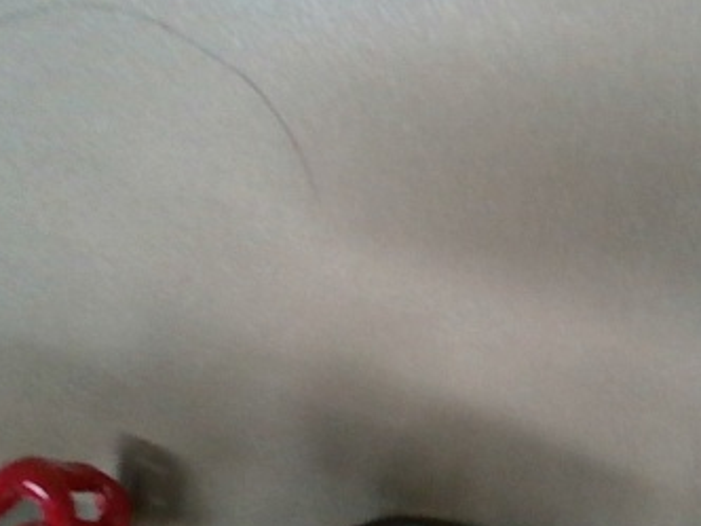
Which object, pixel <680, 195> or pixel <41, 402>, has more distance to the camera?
pixel <41, 402>

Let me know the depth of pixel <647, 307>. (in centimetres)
approx. 13 cm

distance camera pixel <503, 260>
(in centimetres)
approx. 14 cm

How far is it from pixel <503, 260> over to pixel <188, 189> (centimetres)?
approx. 6 cm

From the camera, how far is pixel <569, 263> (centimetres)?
approx. 14 cm

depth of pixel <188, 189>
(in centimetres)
approx. 15 cm

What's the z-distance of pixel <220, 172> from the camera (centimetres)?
approx. 15 cm

